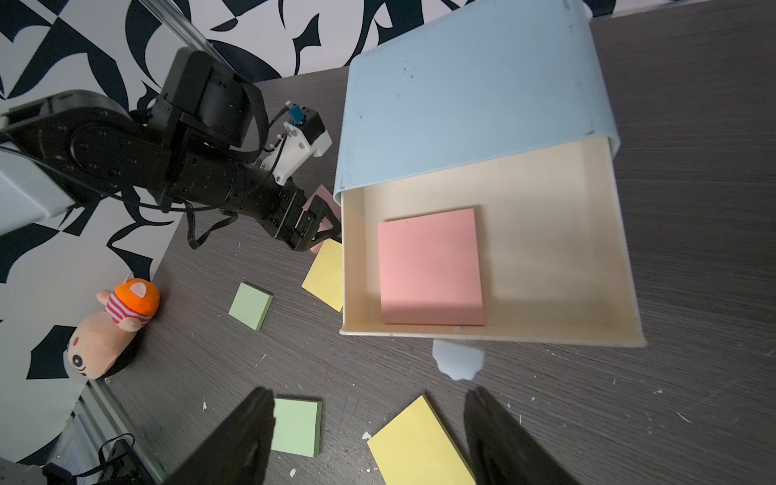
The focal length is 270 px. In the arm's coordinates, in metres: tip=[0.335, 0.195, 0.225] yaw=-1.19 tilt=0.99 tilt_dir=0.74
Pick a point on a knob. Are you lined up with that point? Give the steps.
Knob: at (458, 363)
Spot straight below the gripper: (476, 388)
Offset right in the picture ≈ 0.014 m, ignoring height (the point only appears left of the landing spot because of the viewpoint)
Offset up in the picture ≈ 0.015 m
Picture right, in the arm's axes = (cos(yaw), sin(yaw)) = (cos(-1.19), sin(-1.19)) = (0.372, -0.928)
Picture up, in the arm's axes = (-sin(yaw), cos(yaw)) = (0.928, 0.372)
Move = offset right × picture right + offset up × picture up = 0.014 × (0.372, -0.928) + 0.015 × (0.928, 0.372) = (0.019, -0.007) m
New position = tip + move = (0.335, 0.195) + (0.019, -0.007) = (0.354, 0.188) m
Length of the move = √(0.019² + (-0.007)²) = 0.02025 m
Lined up (within 0.02 m)? 0.02025 ≥ 0.02, so no
